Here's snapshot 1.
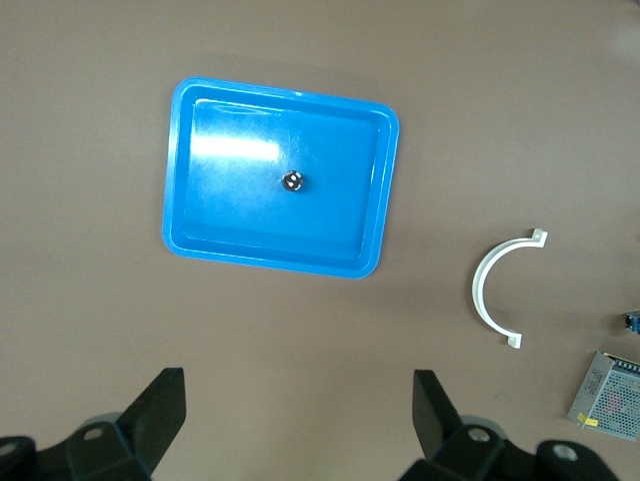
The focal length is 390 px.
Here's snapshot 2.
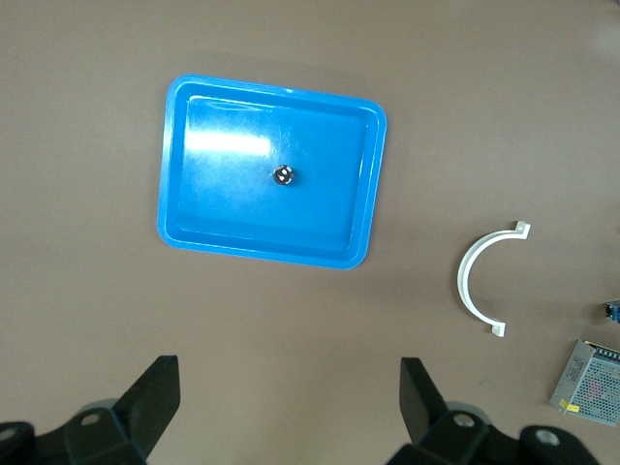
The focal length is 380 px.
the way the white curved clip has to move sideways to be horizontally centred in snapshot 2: left.
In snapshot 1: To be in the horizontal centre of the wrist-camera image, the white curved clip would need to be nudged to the left.
